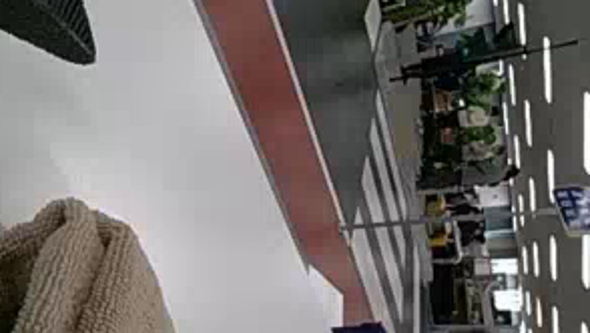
point [546, 247] z-depth - 8.8 meters
distant one of point [296, 115], point [61, 189] - point [296, 115]
which farther point [402, 49] or point [564, 219] - point [402, 49]
estimated depth of point [263, 39] - 2.8 meters
